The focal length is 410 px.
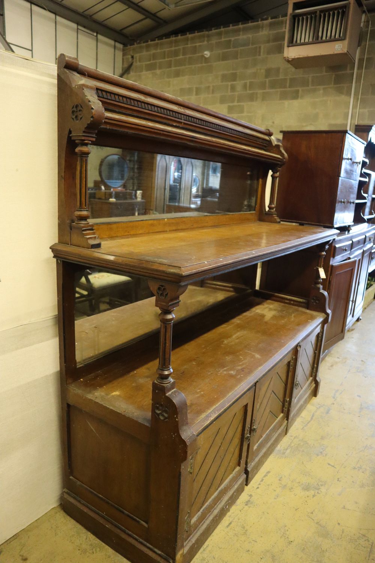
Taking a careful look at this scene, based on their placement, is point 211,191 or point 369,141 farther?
point 369,141

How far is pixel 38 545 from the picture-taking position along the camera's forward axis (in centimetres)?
163

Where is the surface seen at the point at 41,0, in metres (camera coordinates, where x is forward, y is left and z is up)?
(5.16, 1.84, 3.54)

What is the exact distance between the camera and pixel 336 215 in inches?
121

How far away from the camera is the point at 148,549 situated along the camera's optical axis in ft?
4.97

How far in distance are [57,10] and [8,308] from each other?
18.1ft

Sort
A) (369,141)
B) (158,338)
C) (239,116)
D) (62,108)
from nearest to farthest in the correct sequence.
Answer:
1. (62,108)
2. (158,338)
3. (369,141)
4. (239,116)

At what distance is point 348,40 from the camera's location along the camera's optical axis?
4145mm

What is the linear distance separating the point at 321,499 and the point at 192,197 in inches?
64.6

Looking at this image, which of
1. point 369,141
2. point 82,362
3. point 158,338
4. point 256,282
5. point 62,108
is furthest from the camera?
point 369,141

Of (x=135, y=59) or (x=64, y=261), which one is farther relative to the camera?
(x=135, y=59)

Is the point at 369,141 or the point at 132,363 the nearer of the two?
the point at 132,363

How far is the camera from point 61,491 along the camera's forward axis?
1838mm

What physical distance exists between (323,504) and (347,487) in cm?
20

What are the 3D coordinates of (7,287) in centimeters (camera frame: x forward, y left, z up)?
(147, 65, -2)

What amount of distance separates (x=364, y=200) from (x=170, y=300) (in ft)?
11.0

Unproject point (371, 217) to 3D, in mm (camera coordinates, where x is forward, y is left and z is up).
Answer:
(4699, -2107, 734)

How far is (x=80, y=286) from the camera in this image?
1.72 metres

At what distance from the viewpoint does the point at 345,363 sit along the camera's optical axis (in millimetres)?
3469

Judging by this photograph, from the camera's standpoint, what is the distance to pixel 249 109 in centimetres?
560

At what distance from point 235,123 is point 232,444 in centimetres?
160

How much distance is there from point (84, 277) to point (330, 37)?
13.3 feet

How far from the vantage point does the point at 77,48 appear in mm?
5953
